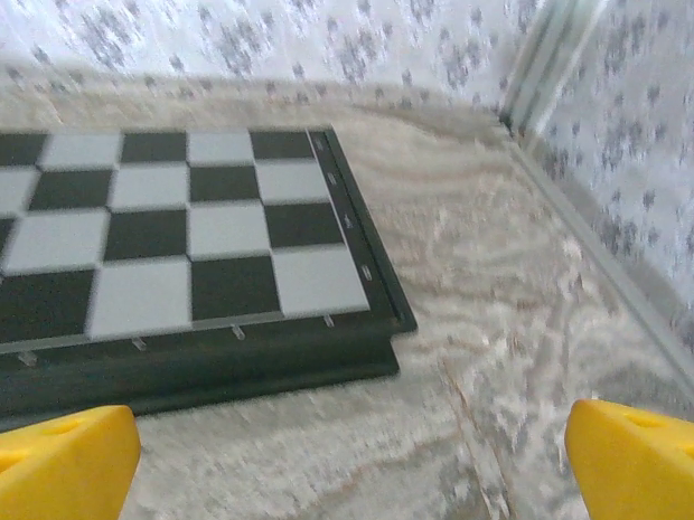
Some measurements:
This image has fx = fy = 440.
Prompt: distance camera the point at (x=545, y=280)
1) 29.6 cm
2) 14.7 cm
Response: 1

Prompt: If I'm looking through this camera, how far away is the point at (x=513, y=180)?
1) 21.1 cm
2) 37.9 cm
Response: 2

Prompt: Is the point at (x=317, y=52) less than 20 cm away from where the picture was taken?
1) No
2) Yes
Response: 1

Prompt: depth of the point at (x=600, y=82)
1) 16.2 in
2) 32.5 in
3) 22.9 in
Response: 1

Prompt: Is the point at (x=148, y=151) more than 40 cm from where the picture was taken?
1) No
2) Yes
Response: 1

